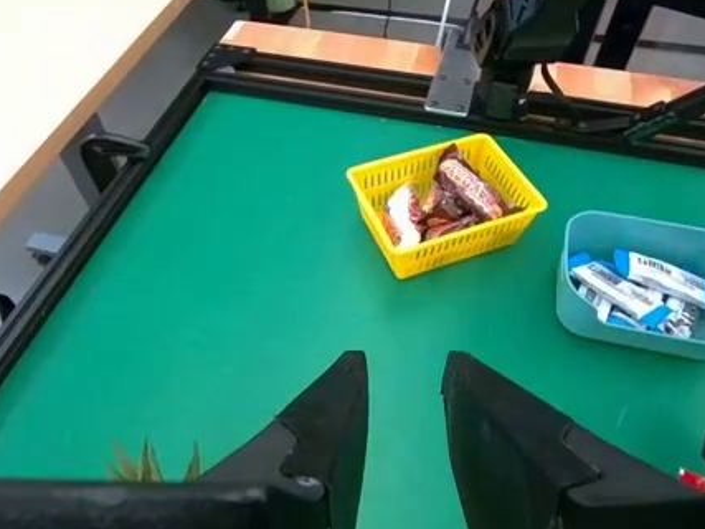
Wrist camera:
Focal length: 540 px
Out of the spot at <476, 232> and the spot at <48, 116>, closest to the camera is the spot at <476, 232>.
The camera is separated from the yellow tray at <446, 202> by 0.490 meters.
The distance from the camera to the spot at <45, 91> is 0.632 meters.
